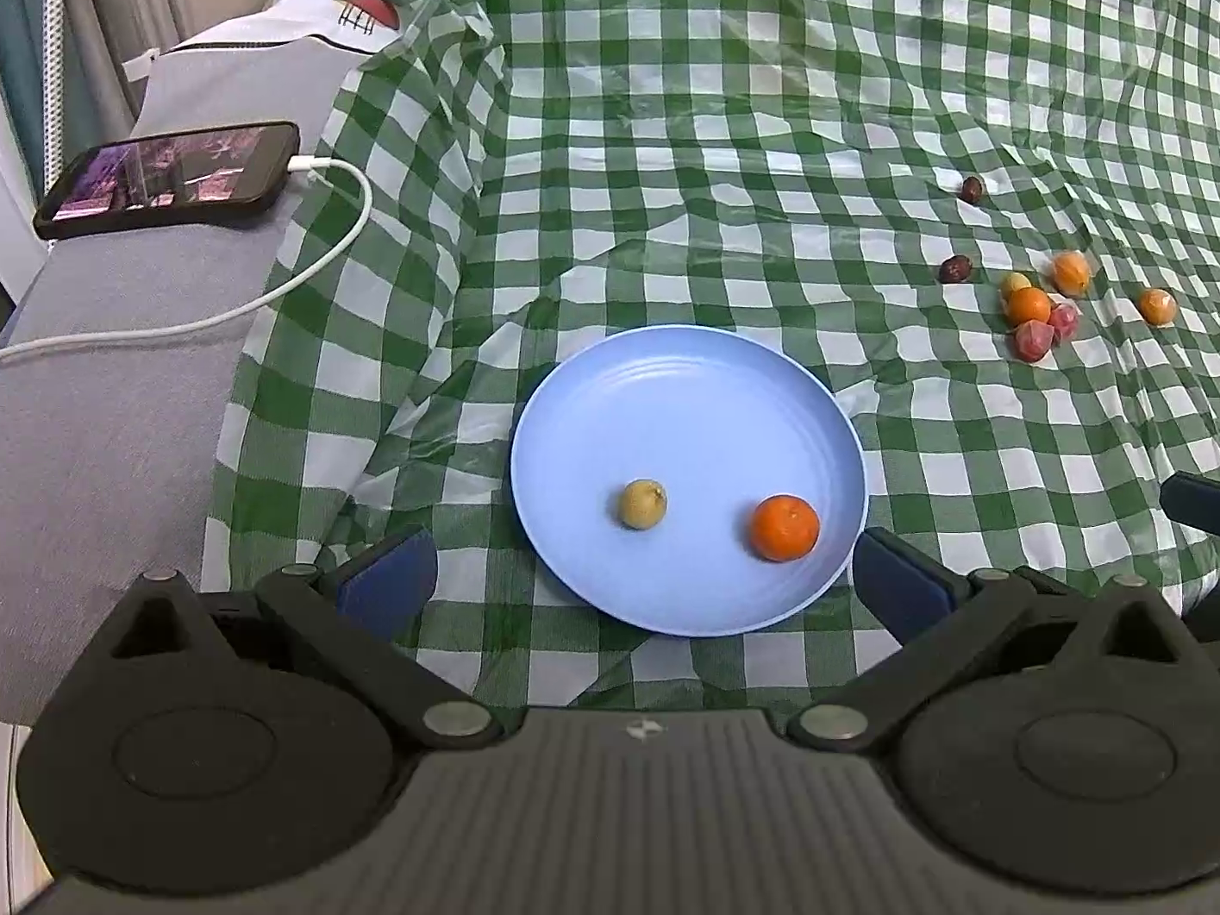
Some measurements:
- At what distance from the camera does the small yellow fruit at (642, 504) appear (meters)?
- ~0.329 m
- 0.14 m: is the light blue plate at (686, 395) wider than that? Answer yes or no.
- yes
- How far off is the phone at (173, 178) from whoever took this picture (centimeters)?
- ~25.5 cm
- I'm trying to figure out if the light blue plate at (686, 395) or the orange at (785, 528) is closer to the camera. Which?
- the orange
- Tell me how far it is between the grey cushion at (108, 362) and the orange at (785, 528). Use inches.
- ~13.1 in
